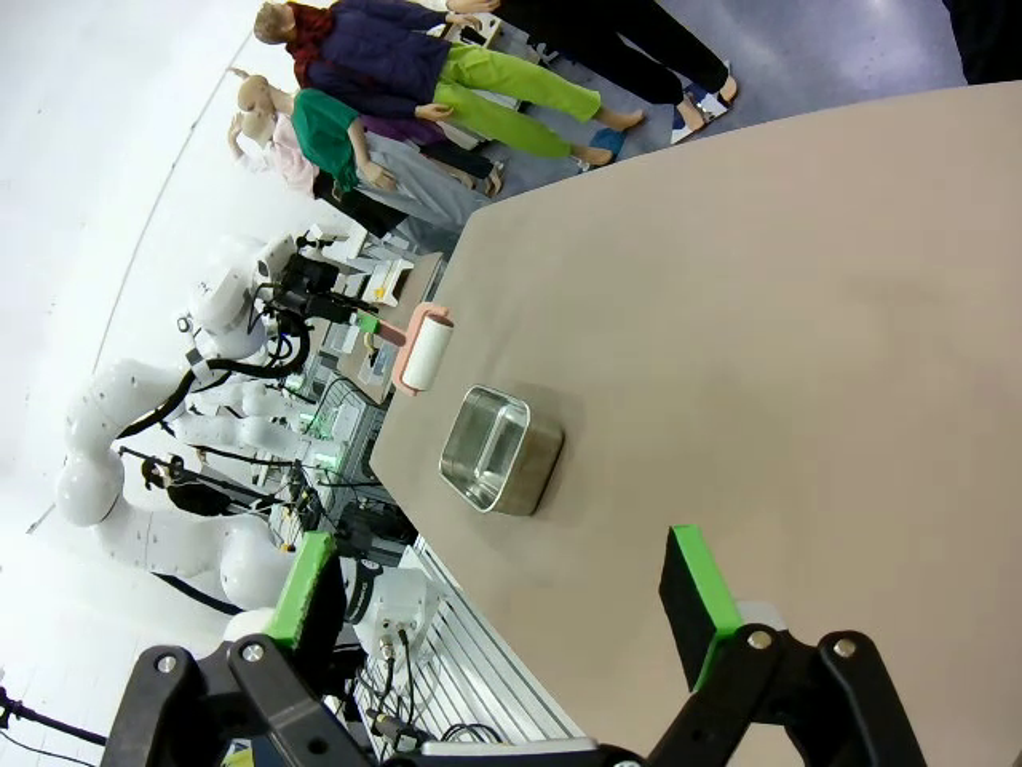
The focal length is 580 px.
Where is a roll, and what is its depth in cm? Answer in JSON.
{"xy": [435, 336], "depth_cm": 78.4}
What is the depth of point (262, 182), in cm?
385.4
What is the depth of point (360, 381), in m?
2.347
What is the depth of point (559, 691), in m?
0.478
